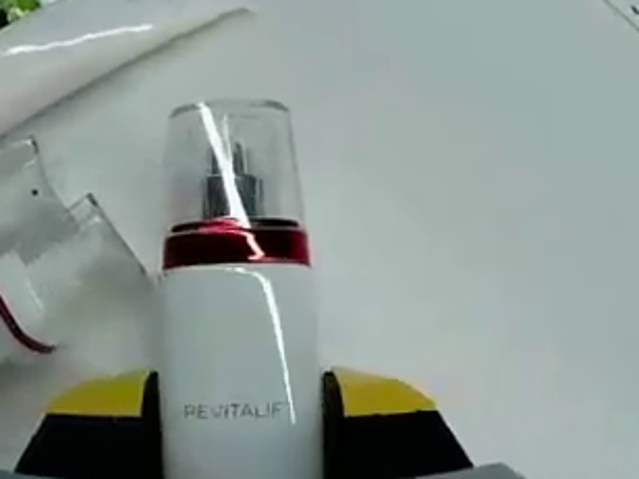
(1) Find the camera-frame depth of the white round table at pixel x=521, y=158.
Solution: I'd say 17.5 cm.
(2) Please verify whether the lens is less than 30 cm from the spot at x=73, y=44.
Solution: yes
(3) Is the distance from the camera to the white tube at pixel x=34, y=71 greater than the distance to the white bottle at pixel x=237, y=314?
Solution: yes
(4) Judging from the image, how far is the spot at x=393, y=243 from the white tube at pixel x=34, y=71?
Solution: 14.8 cm or so.
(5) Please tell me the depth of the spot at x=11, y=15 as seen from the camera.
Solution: Its depth is about 15.7 cm.
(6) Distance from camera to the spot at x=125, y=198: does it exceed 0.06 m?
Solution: yes
